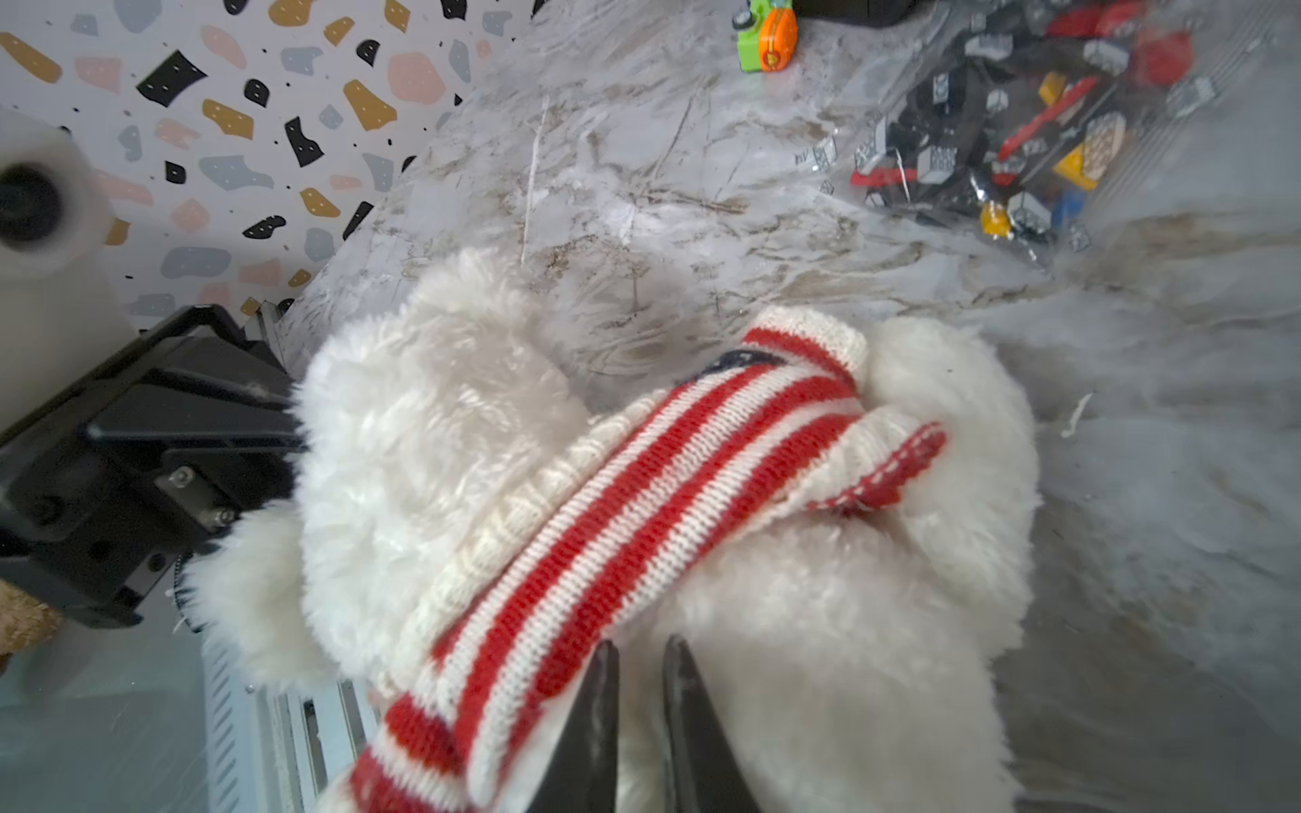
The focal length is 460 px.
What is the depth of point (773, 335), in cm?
15.3
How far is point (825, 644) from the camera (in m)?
0.090
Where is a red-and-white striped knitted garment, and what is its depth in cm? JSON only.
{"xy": [725, 461], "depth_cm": 10.6}
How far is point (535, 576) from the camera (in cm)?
10.1
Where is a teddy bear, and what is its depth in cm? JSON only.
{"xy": [793, 512], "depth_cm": 10.4}
